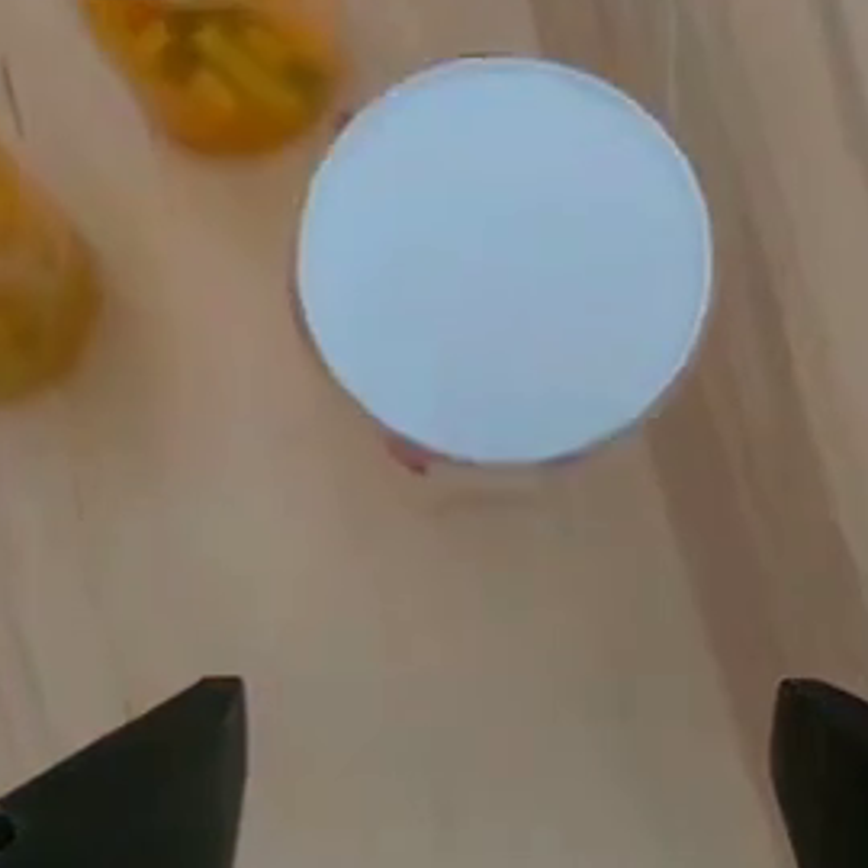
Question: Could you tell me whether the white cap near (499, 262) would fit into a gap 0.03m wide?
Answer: no

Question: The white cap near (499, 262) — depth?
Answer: The depth is 0.112m.

